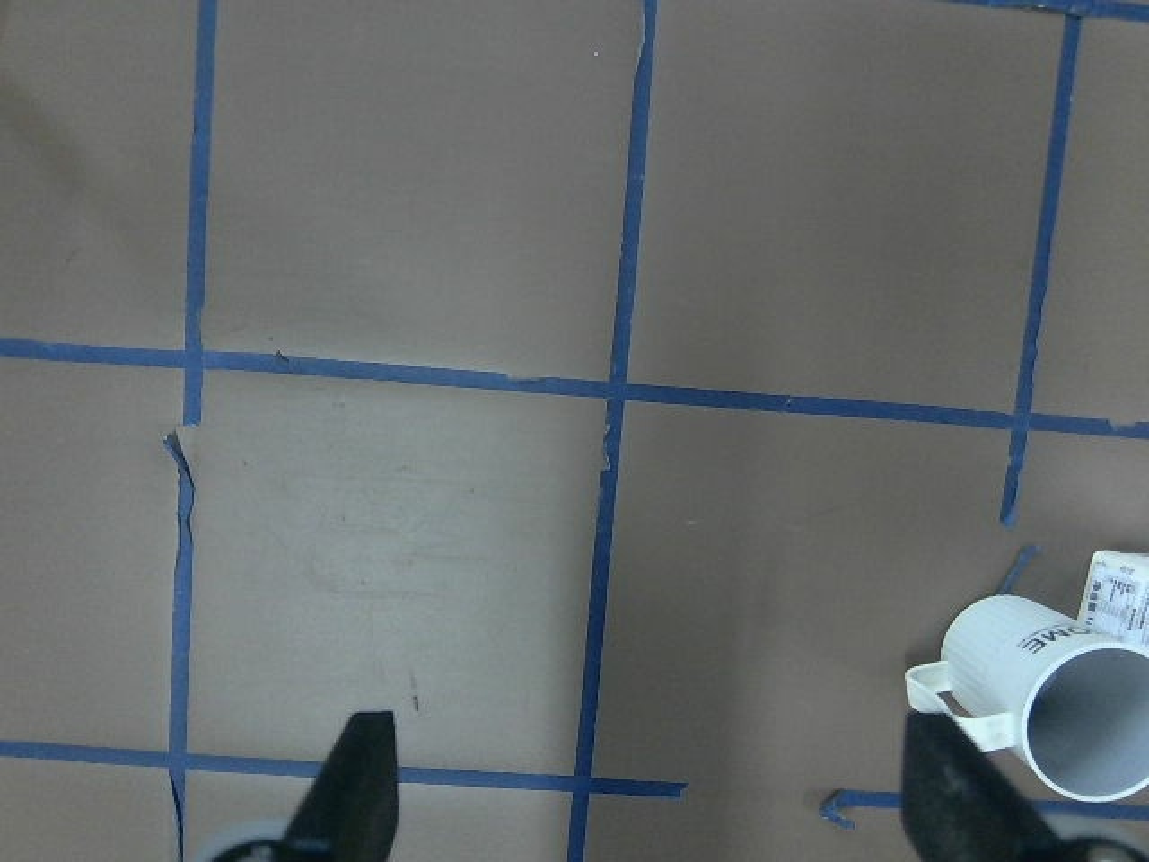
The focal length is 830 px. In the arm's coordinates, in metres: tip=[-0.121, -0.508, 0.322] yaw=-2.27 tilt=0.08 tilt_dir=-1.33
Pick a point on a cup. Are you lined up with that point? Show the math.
Cup: pixel (1060, 692)
Spot straight below the gripper: (578, 505)
Offset right in the picture ≈ 0.275 m
Offset up in the picture ≈ -0.112 m
Picture right, in the arm's axes = (cos(yaw), sin(yaw)) = (cos(-2.27), sin(-2.27)) = (-0.644, -0.765)
Picture up, in the arm's axes = (-sin(yaw), cos(yaw)) = (0.765, -0.644)
Move = offset right · picture right + offset up · picture up = 0.275 · (-0.644, -0.765) + (-0.112) · (0.765, -0.644) = (-0.263, -0.138) m
New position = tip + move = (-0.121, -0.508) + (-0.263, -0.138) = (-0.384, -0.646) m
Distance to move = √((-0.263)² + (-0.138)²) = 0.297 m
Lined up (within 0.02 m)? 0.297 ≥ 0.02, so no
